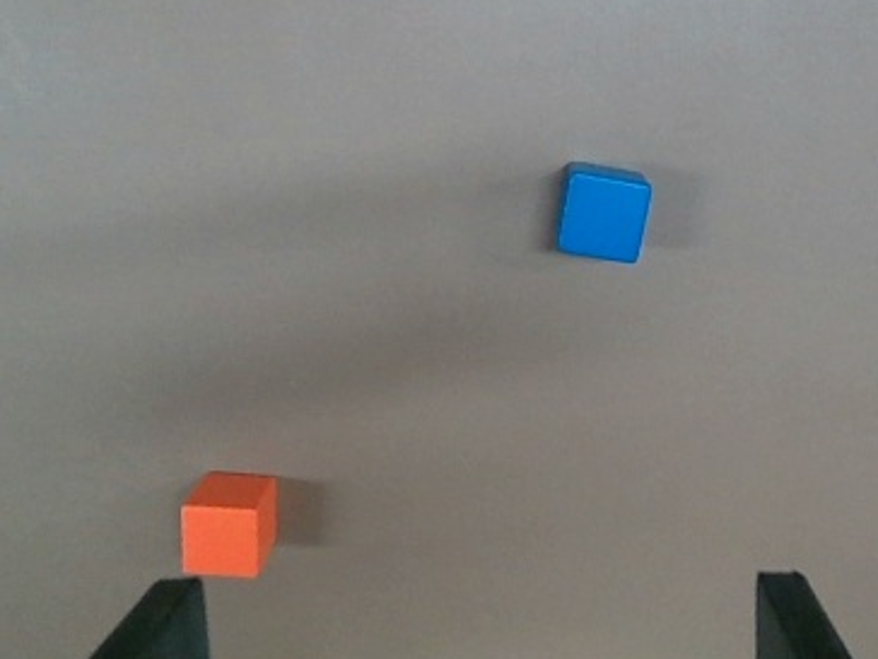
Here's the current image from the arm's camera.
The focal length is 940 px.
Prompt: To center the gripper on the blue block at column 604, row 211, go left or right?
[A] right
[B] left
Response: A

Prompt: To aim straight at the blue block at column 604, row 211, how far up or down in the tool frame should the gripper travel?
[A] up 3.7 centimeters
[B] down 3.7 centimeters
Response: A

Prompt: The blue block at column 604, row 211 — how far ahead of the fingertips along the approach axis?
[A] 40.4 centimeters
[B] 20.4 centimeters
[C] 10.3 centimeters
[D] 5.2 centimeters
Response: A

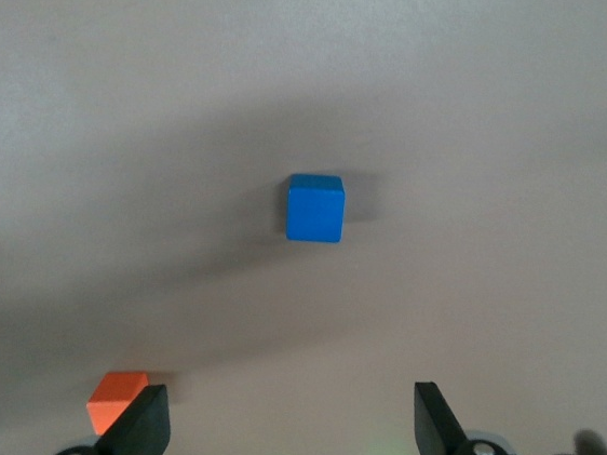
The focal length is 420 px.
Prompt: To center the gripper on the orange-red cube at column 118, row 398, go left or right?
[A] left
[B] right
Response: A

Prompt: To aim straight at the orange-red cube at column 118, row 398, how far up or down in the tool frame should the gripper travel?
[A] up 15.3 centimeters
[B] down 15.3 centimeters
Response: B

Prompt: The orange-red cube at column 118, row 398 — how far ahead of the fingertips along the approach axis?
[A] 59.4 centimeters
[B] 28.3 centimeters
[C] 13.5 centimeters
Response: B

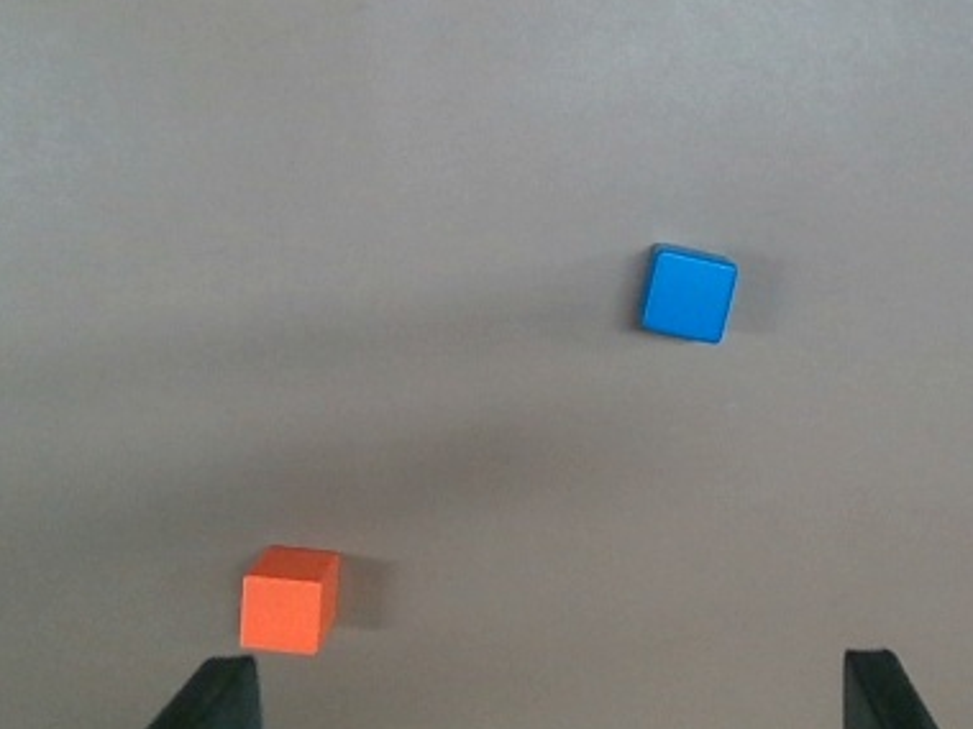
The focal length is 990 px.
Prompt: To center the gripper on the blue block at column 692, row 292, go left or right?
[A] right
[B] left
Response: A

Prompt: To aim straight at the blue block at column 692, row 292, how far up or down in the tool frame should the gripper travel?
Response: Up 1.8 centimeters.

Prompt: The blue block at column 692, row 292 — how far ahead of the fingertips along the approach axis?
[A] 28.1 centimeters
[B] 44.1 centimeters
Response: B

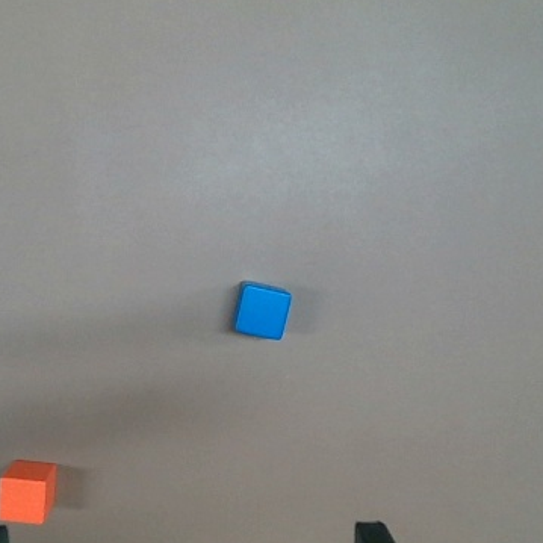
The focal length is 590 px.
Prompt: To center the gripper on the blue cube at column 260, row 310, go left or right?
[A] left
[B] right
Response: B

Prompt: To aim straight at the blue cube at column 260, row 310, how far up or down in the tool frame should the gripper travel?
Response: Up 1.8 centimeters.

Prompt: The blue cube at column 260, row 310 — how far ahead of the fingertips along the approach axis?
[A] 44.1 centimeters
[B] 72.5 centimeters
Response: A

